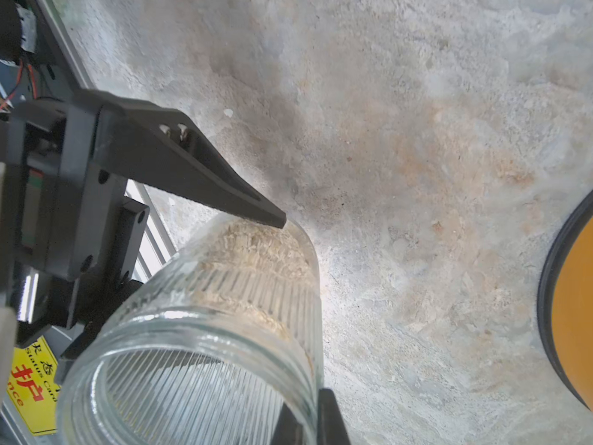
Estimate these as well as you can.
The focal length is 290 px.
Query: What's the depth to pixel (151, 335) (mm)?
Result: Looks like 84 mm.
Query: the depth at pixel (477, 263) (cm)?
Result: Looks like 22.4 cm.
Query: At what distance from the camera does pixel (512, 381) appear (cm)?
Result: Roughly 23.2 cm.
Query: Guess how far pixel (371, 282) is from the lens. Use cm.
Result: I'd say 25.9 cm.
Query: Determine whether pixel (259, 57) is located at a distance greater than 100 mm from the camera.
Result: yes
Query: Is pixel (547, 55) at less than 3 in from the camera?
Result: no
